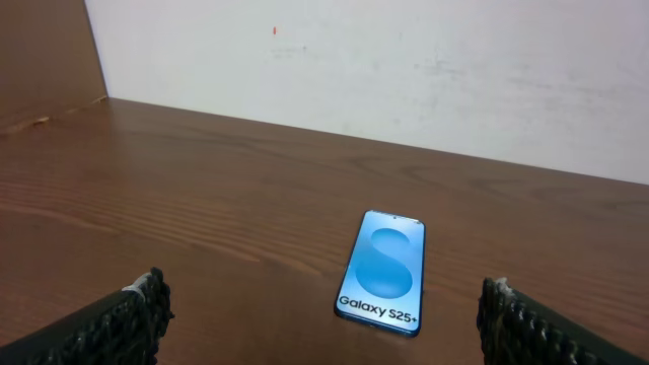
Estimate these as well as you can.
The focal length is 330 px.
How distant is the phone at <383, 273> from the surface at <225, 177>, in m? 0.256 metres
Taking the surface at <262, 318> as the reference, how far behind it is the white wall at <407, 70> in depth, in m? 0.266 metres
please estimate depth for the surface at <188, 245>
[m] 0.339 metres
Which has the lower depth value, the surface at <223, 192> or the phone at <383, 273>? the phone at <383, 273>
